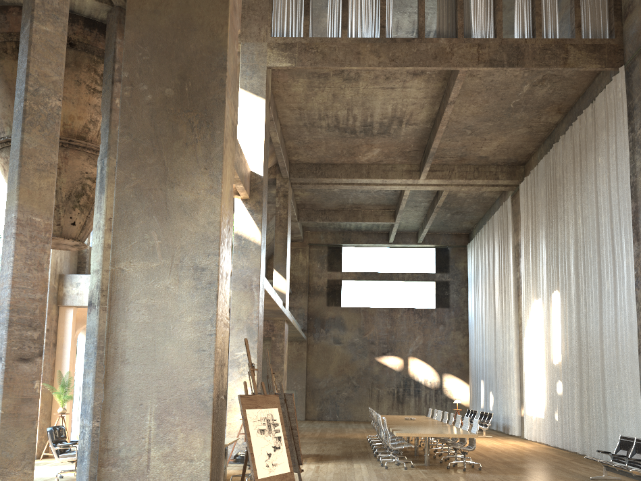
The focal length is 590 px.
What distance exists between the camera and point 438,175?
824 inches

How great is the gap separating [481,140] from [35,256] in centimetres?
1593

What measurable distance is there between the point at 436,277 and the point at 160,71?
24.6m

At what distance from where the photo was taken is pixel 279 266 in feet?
66.8

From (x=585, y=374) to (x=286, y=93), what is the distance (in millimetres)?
10569

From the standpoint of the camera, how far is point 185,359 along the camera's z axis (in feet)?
18.7

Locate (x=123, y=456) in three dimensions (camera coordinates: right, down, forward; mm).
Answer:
(-1878, 2050, 5483)

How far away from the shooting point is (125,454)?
549cm

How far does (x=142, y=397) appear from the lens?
561cm

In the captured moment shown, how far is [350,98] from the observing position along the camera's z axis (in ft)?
54.6

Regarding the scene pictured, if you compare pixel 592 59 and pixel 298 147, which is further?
pixel 298 147

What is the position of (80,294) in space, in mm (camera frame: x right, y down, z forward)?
(-5373, 1221, 13310)

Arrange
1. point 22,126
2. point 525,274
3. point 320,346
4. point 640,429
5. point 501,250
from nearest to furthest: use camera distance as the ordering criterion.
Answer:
point 22,126
point 640,429
point 525,274
point 501,250
point 320,346

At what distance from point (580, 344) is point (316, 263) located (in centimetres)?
1681

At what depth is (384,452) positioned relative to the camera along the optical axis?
524 inches

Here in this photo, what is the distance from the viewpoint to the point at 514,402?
66.1ft

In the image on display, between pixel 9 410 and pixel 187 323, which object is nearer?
pixel 9 410

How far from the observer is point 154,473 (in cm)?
543

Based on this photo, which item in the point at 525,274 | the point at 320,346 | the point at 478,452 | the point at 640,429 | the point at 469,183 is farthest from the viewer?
the point at 320,346

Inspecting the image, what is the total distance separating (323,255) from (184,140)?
2400cm

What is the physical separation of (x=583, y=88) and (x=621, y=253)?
16.7 ft

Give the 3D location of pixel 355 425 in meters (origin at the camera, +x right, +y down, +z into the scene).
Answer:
(1.53, 8.01, 25.05)
